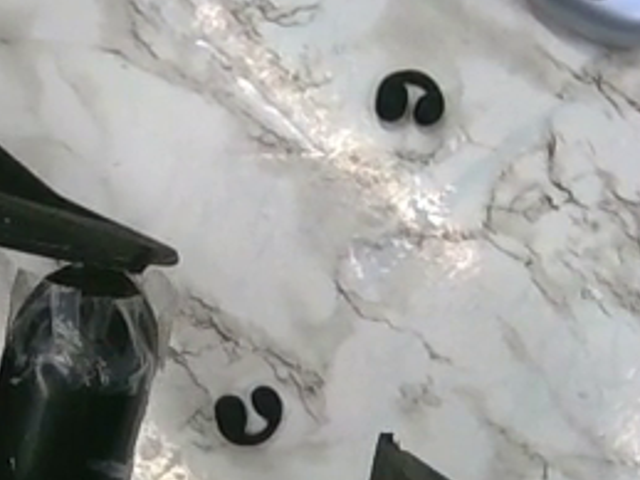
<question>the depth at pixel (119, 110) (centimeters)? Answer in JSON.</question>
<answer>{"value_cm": 41.4}</answer>
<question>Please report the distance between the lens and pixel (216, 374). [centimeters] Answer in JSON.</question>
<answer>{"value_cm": 39.0}</answer>
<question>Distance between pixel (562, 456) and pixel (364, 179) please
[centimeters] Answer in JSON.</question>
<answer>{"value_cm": 13.0}</answer>
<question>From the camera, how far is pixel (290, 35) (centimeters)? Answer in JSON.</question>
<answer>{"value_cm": 41.0}</answer>
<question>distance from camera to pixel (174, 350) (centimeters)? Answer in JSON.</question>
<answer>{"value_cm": 39.3}</answer>
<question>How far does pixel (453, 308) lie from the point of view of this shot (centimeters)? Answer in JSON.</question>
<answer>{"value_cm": 38.4}</answer>
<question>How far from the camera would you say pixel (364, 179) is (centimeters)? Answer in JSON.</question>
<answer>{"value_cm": 39.6}</answer>
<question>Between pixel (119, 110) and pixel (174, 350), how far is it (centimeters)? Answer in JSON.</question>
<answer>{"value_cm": 10.5}</answer>
